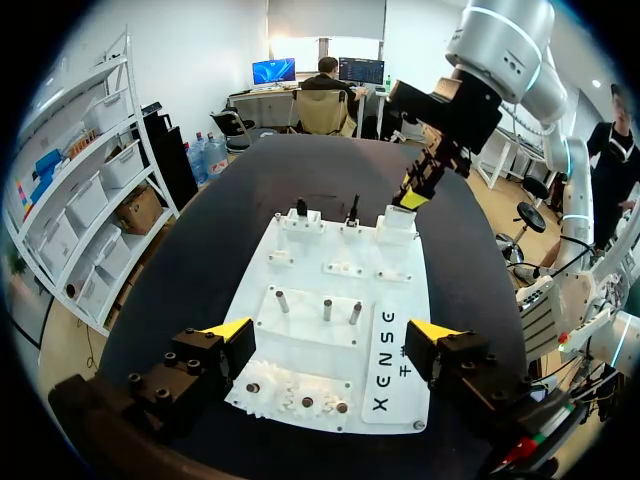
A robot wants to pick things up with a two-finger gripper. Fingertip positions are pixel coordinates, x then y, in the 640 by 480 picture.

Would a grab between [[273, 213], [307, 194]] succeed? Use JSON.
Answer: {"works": false, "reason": "misses"}

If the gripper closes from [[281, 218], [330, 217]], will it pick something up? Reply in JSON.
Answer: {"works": true}

